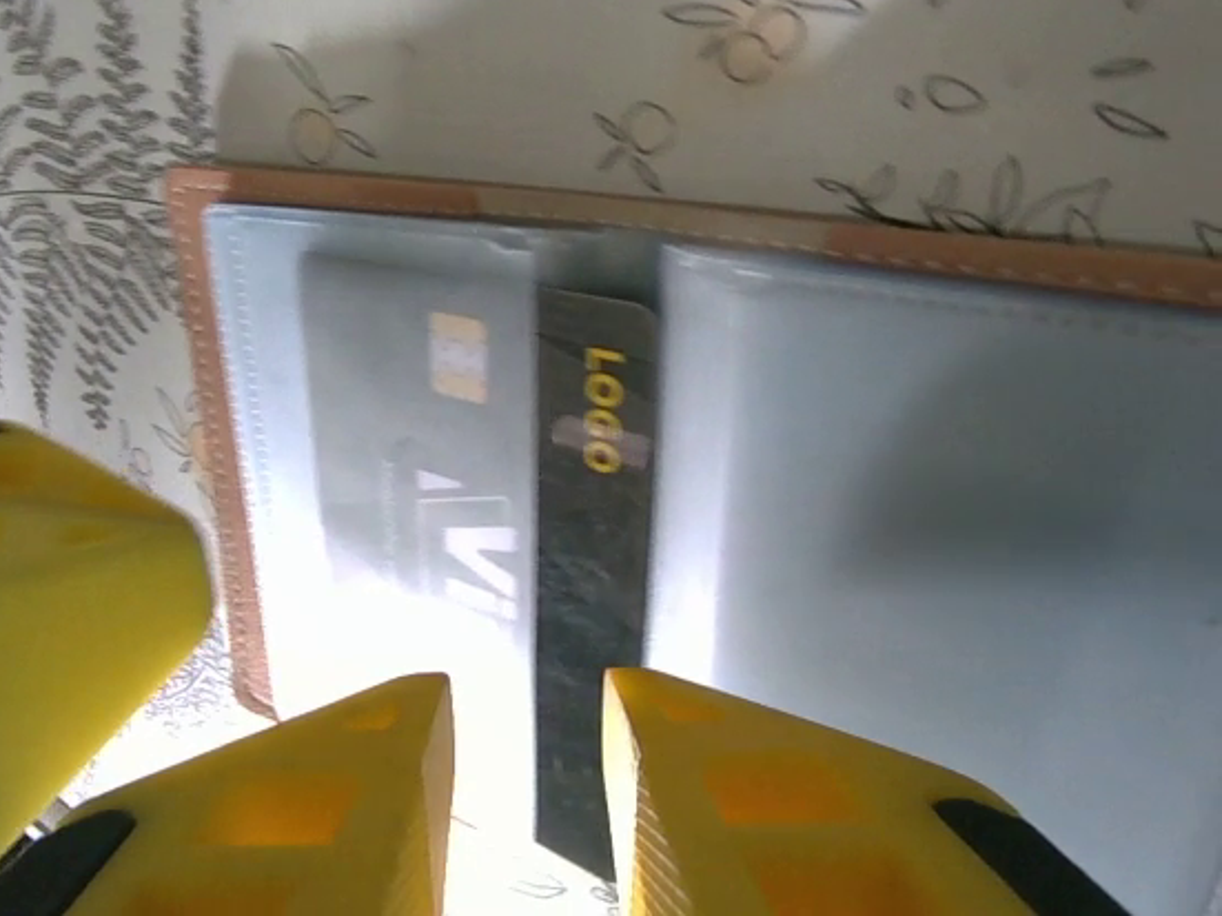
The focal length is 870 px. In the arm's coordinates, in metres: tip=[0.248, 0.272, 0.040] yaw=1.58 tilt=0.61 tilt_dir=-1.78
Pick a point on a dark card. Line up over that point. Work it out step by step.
Dark card: at (588, 517)
Spot straight below the gripper: (611, 629)
Error right in the image: about -0.003 m
Error up in the image: about 0.014 m
Image right, in the arm's axes = (cos(yaw), sin(yaw)) = (cos(1.58), sin(1.58)) = (-0.009, 1.000)
Image up, in the arm's axes = (-sin(yaw), cos(yaw)) = (-1.000, -0.009)
Move = error right * image right + error up * image up = -0.003 * (-0.009, 1.000) + 0.014 * (-1.000, -0.009) = (-0.014, -0.003) m
New position = tip + move = (0.248, 0.272) + (-0.014, -0.003) = (0.234, 0.269) m
Length of the move = sqrt((-0.014)^2 + (-0.003)^2) = 0.014 m
Lined up to begin with (within 0.02 m)? 0.014 < 0.02, so yes
